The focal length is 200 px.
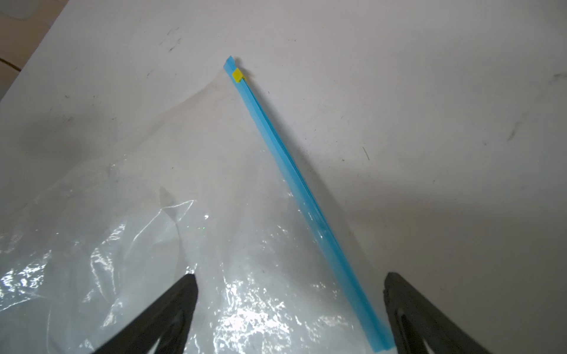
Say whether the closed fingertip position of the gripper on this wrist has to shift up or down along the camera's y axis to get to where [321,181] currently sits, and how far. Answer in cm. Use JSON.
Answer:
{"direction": "up", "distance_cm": 4.3}

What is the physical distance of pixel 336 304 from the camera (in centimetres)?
13.9

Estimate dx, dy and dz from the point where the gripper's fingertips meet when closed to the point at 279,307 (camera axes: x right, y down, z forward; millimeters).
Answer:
(-7, 44, 53)

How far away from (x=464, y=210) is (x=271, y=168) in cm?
14.2

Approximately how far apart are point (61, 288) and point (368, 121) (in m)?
0.333

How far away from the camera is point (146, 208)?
19.8 cm

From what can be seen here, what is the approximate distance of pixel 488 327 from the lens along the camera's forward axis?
0.116 meters

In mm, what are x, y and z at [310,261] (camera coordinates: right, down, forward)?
(15, 64, 149)

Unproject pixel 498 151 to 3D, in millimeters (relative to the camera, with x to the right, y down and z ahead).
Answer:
(142, -13, 136)

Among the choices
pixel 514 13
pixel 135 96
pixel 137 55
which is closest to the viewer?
pixel 514 13

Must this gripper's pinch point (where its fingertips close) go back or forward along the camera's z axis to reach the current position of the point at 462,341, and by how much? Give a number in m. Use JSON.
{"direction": "back", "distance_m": 0.035}

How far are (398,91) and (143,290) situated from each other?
0.901ft

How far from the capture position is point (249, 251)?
0.162 meters

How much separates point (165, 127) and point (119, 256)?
0.129m

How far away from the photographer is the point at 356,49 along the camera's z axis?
0.185 metres

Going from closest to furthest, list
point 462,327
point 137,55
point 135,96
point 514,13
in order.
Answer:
1. point 462,327
2. point 514,13
3. point 135,96
4. point 137,55

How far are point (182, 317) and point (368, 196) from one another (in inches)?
5.12

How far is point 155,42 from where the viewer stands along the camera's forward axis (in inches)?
10.47

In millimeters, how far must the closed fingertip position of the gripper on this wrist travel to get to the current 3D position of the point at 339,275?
63

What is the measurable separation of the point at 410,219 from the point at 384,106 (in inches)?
3.38

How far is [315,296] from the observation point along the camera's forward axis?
5.63 inches

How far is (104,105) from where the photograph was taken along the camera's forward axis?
0.853 ft

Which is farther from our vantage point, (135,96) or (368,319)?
(135,96)

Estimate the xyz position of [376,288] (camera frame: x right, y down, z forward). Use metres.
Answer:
(0.058, 0.075, 0.135)

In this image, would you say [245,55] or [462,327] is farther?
[245,55]

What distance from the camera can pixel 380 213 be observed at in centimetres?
14.5

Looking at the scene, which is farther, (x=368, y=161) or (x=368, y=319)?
(x=368, y=161)
